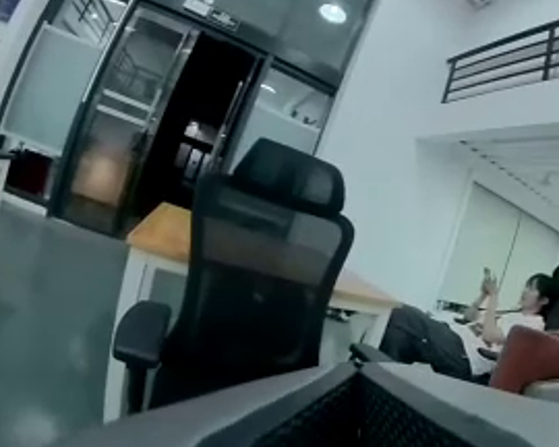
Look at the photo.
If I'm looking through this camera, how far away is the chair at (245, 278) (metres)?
0.889 metres
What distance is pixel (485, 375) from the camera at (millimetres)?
1194 millimetres
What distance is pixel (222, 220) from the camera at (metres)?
0.886 metres
